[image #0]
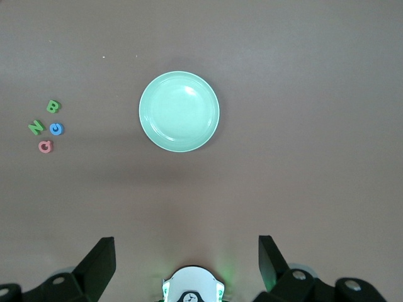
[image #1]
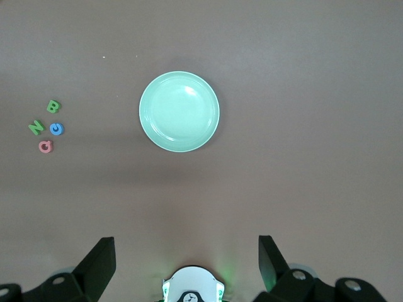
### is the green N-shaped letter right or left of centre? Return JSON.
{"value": "left"}

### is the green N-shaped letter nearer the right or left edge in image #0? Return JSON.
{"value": "left"}

